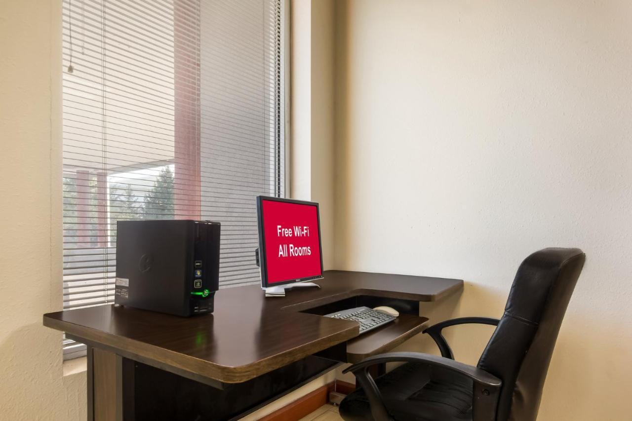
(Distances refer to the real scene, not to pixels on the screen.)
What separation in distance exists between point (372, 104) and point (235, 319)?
1.73m

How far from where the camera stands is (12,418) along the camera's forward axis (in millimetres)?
1273

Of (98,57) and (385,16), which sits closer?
(98,57)

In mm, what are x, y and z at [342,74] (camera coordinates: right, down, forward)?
(179, -922, 2654)

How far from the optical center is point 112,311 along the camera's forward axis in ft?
4.39

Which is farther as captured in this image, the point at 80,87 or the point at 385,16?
the point at 385,16

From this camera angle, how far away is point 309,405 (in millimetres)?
2352

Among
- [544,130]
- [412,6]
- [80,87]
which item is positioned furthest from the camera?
[412,6]

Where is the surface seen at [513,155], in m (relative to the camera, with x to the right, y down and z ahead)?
(1.00, -0.28, 1.99)

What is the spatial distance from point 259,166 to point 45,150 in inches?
48.2

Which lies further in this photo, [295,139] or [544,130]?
[295,139]

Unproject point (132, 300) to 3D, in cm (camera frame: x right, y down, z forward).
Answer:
(-64, 31, 136)

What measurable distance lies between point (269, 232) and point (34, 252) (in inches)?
33.8

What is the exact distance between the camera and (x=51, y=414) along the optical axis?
1365 millimetres

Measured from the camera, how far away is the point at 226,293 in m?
1.76

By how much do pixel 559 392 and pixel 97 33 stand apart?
8.59 feet

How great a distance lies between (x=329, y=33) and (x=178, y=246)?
1999mm

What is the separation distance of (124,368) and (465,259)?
1.70m

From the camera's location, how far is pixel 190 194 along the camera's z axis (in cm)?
201

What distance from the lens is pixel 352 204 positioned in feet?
8.45

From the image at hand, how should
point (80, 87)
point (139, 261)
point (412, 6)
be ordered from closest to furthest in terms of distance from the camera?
point (139, 261) < point (80, 87) < point (412, 6)

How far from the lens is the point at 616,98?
5.74 feet

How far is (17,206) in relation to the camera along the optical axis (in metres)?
1.31
